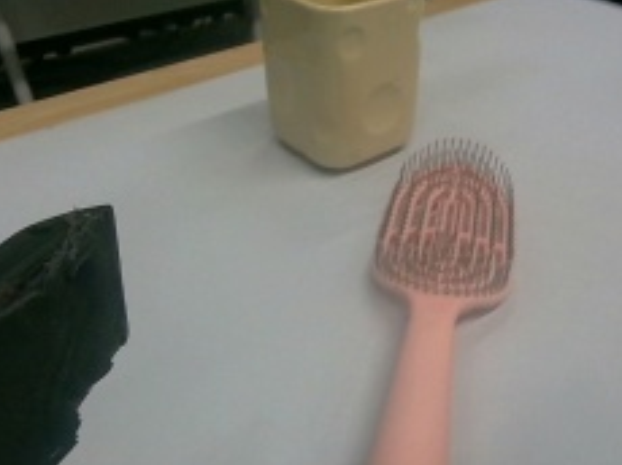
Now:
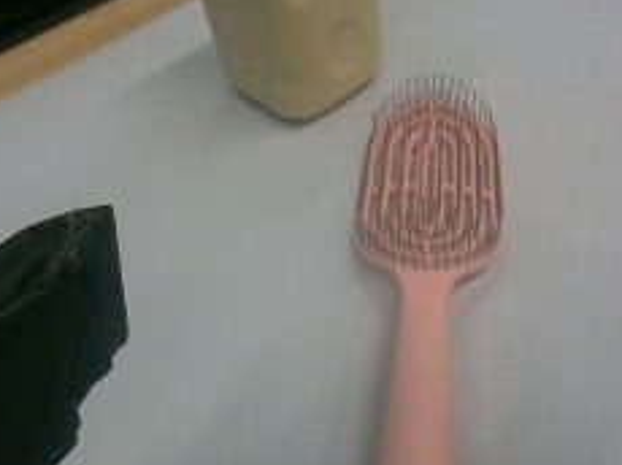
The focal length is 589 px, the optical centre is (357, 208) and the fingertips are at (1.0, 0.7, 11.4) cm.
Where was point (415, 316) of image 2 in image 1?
[421, 332]
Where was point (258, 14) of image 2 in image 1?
[313, 62]
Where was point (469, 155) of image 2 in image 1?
[485, 212]
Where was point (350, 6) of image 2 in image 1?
[393, 73]
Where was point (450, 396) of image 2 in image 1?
[449, 401]
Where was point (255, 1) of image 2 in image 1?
[312, 50]
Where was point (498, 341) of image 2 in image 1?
[500, 372]
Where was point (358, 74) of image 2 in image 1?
[391, 137]
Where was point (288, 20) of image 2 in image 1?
[338, 71]
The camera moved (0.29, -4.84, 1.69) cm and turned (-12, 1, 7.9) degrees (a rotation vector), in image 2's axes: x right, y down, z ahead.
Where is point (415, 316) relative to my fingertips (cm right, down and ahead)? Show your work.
Same point in image 1: (421, 332)
Lens distortion: small
Corrected for the turn = (421, 332) rotated by (12, -1, -7.9) degrees = (417, 198)
Parallax in y = 198 - 316 = -118 px
Pixels from centre = 198 - 208 = -10 px
Depth = (focal length · move down - pixels from centre · move ahead) / parallax = (589 · (-4.84) - (-10) · 1.69) / (-118) = (-2850.76 - (-16.9)) / (-118) = -2833.86 / (-118) = 24.0 cm
Right of the camera = (x - centre x) · depth / focal length = (415 - 357) · 24.0 / 589 = 2.4 cm
Down from the camera = (y - centre y) · depth / focal length = (316 - 208) · 24.0 / 589 = 4.4 cm
Offset = (right, down, depth) - fingertips = (2.4, 4.4, 24.0) - (1.0, 0.7, 11.4) = (1.4, 3.7, 12.6) cm
If I closed now, would that point be between the fingertips? no
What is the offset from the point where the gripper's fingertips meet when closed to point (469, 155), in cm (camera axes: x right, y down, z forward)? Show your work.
Same point in image 1: (485, 212)
Lens distortion: small
Corrected for the turn = (485, 212) rotated by (12, -1, -7.9) degrees = (468, 70)
Parallax in y = 70 - 155 = -85 px
Pixels from centre = 70 - 208 = -138 px
Depth = (focal length · move down - pixels from centre · move ahead) / parallax = (589 · (-4.84) - (-138) · 1.69) / (-85) = (-2850.76 - (-233.22)) / (-85) = -2617.54 / (-85) = 30.8 cm
Right of the camera = (x - centre x) · depth / focal length = (469 - 357) · 30.8 / 589 = 5.9 cm
Down from the camera = (y - centre y) · depth / focal length = (155 - 208) · 30.8 / 589 = -2.8 cm
Offset = (right, down, depth) - fingertips = (5.9, -2.8, 30.8) - (1.0, 0.7, 11.4) = (4.9, -3.5, 19.4) cm
If I closed now, would that point be between the fingertips? no
